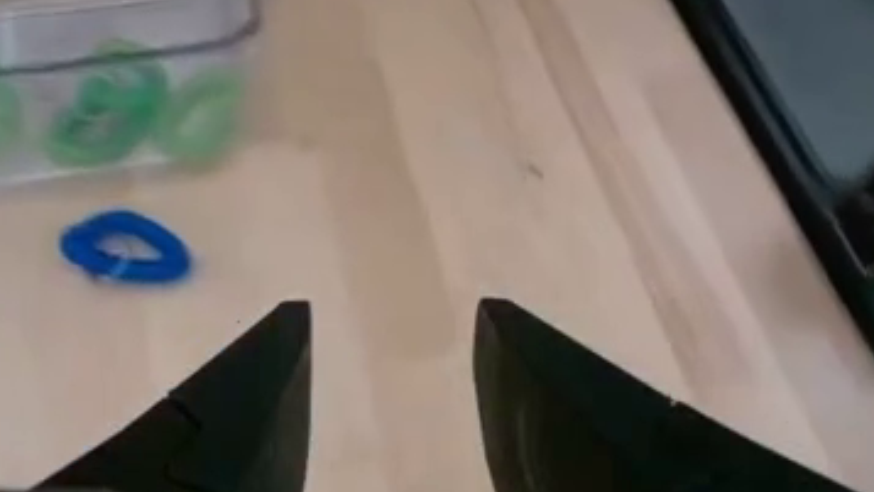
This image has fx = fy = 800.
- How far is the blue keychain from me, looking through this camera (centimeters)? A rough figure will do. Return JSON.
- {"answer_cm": 39}
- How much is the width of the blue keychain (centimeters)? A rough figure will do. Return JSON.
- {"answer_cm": 4}
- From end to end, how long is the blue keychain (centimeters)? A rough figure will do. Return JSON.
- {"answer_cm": 6}
